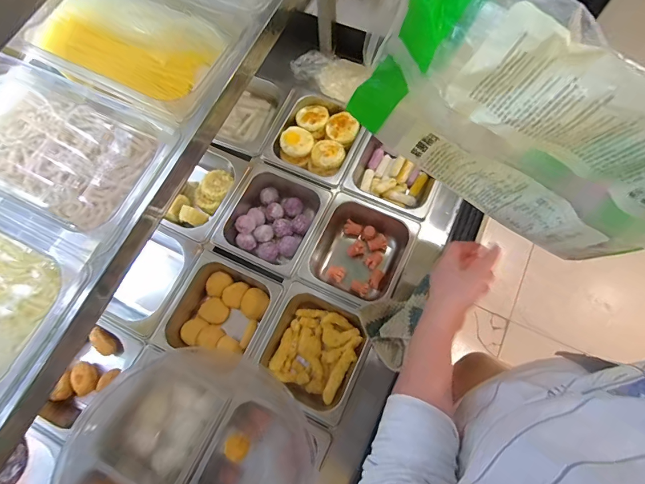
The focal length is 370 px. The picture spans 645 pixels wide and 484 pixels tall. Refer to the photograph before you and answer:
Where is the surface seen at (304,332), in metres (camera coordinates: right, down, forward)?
(-0.030, 0.151, 0.622)

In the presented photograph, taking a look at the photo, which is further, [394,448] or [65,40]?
[65,40]

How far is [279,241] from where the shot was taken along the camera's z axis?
679 millimetres

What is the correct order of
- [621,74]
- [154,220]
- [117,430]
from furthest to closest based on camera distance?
1. [154,220]
2. [117,430]
3. [621,74]

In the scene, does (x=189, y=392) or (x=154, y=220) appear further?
(x=154, y=220)

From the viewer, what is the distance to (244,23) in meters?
0.476

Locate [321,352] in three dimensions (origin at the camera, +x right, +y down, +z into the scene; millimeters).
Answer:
(-1, 180, 608)

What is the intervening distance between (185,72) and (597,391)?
0.544 metres

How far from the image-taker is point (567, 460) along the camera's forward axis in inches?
8.32

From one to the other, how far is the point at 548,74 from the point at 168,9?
0.478 meters

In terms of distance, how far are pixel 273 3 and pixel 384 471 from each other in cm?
53.8

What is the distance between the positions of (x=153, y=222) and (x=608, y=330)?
1.406 m

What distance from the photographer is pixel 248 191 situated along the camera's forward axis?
67.7 cm

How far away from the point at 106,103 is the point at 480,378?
808 millimetres

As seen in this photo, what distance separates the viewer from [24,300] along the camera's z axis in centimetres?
40.6

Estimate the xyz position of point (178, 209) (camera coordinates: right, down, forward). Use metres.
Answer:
(-0.266, -0.061, 0.693)

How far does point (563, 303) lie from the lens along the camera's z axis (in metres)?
1.270

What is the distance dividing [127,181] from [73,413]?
0.412 metres

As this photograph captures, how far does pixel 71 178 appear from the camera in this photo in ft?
1.468

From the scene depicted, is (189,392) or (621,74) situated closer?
(621,74)

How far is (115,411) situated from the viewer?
0.571 metres

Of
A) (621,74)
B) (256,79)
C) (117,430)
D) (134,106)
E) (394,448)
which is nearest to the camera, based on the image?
(621,74)

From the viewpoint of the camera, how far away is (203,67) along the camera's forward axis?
48.3 centimetres
